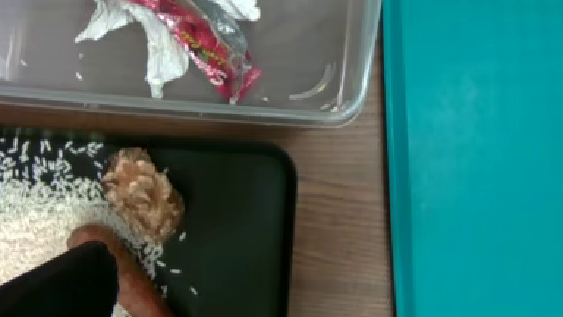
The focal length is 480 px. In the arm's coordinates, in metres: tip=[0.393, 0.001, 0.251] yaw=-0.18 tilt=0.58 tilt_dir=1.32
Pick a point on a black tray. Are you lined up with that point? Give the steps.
Black tray: pixel (233, 178)
Where the gripper would land: (325, 190)
Offset right in the image ≈ -0.067 m
Offset up in the image ≈ 0.008 m
Image right, in the arm's axes = (cos(yaw), sin(yaw)) = (cos(-0.18), sin(-0.18)) = (0.984, -0.179)
Image up, in the arm's axes = (-sin(yaw), cos(yaw)) = (0.179, 0.984)
Move = offset right * image right + offset up * image up = -0.067 * (0.984, -0.179) + 0.008 * (0.179, 0.984) = (-0.064, 0.020) m
New position = tip + move = (0.393, 0.001) + (-0.064, 0.020) = (0.329, 0.021) m
Length of the move = sqrt((-0.064)^2 + 0.020^2) = 0.067 m
Lined up (within 0.02 m)? 0.067 >= 0.02, so no
